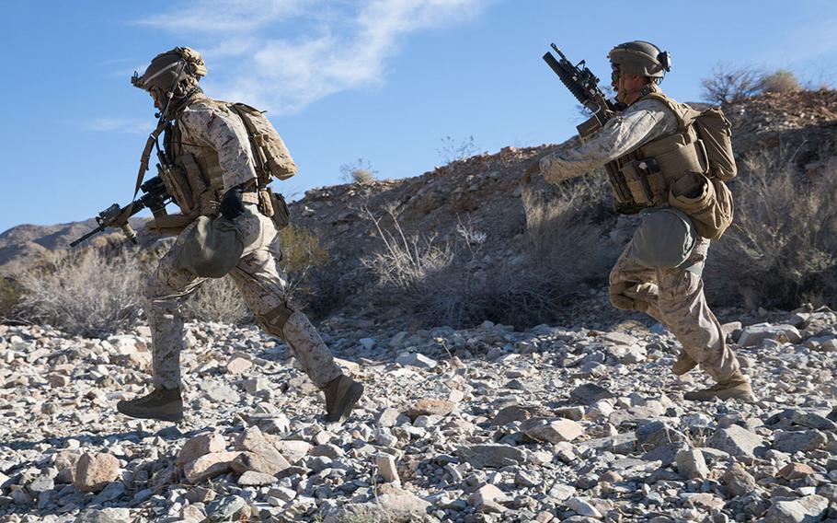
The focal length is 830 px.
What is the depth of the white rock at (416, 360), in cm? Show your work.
Edges: (396, 358), (436, 363)
True span ≈ 32.4 cm
Span in the image = √((436 − 396)² + (363 − 358)²) = 40 px
Depth = focal length × true span / span in the image = 830 × 32.4 / 40 = 672.3 cm
